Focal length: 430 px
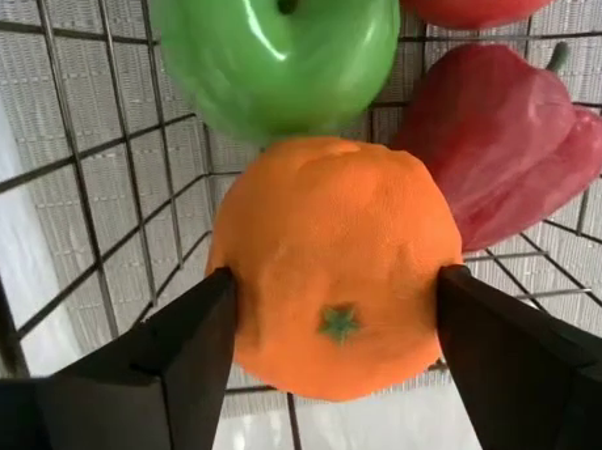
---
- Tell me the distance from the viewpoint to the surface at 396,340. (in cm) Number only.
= 10.1
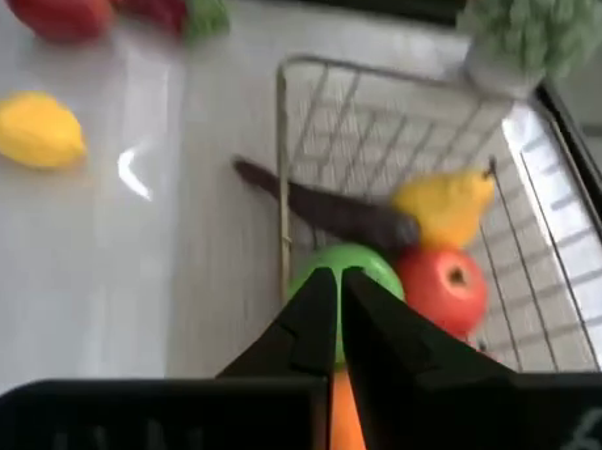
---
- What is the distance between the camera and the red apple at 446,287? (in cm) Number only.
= 28.9
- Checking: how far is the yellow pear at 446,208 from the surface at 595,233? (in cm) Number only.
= 24.9
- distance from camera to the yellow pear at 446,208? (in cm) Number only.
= 31.3
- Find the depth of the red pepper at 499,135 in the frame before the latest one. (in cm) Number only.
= 13.7
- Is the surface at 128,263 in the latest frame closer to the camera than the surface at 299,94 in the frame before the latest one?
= No
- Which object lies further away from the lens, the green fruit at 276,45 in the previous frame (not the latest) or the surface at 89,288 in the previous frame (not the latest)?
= surface at 89,288 in the previous frame (not the latest)
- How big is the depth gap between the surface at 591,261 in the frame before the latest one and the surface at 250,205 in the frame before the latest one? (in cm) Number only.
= 14.1
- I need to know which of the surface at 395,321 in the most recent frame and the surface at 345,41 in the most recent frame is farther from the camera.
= surface at 345,41 in the most recent frame
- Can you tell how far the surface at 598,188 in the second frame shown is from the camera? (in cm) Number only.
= 46.4
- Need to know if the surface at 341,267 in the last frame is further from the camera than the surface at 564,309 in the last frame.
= No
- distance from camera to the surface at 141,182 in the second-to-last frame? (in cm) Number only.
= 20.0
